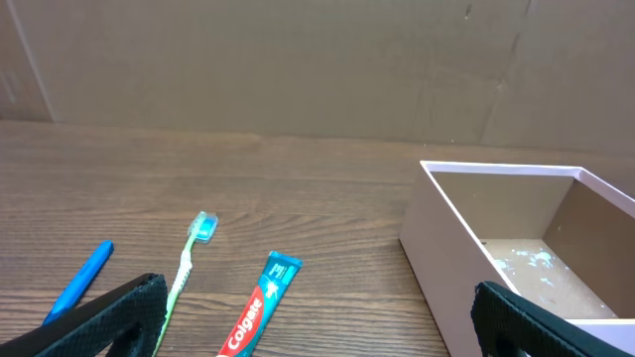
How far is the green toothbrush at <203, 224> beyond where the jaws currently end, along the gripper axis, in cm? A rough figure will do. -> 23 centimeters
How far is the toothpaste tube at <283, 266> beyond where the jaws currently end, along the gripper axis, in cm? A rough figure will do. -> 17 centimeters
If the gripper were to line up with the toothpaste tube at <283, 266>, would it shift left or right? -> Left
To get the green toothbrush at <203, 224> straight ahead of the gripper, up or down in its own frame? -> Down
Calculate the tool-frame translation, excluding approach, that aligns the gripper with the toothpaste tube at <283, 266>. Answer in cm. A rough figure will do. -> 3 centimeters to the left, 14 centimeters down
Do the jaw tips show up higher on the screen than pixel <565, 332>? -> Yes
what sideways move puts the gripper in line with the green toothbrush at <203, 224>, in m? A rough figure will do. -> 0.13 meters to the left
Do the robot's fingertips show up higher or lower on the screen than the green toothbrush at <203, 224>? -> Lower
